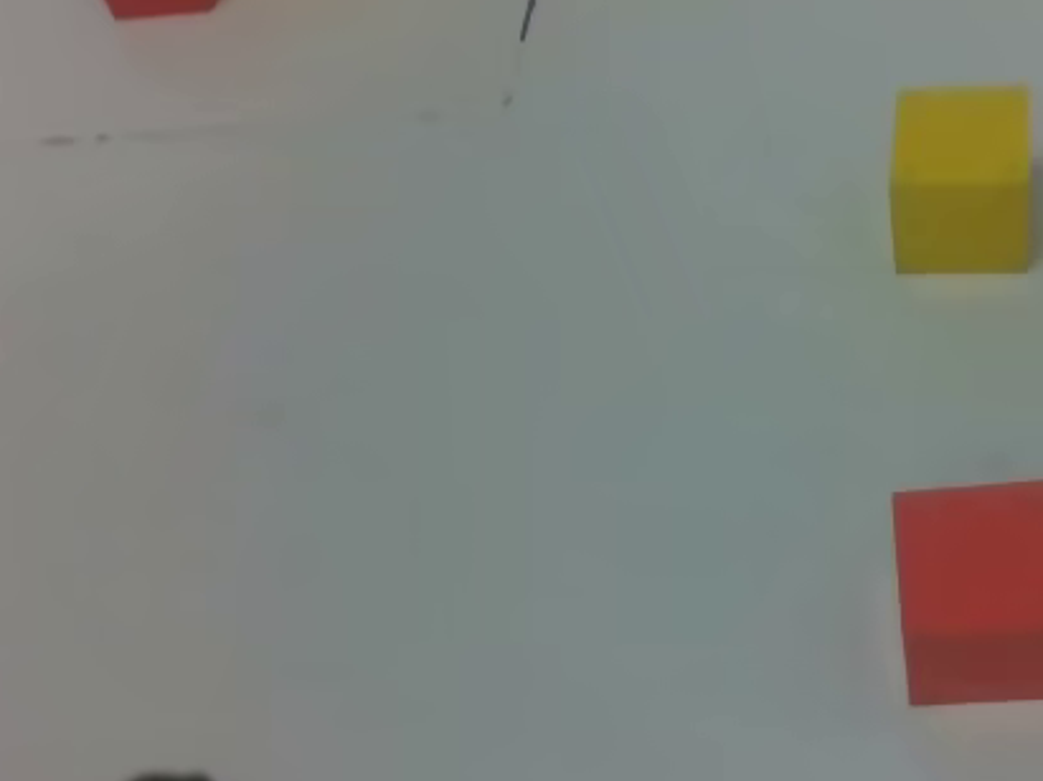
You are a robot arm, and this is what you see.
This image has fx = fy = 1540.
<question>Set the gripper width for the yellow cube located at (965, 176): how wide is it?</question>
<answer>4 centimetres.</answer>
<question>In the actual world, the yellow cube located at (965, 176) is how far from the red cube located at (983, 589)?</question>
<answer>14 centimetres.</answer>
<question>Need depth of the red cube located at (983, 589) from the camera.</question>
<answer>37 centimetres.</answer>
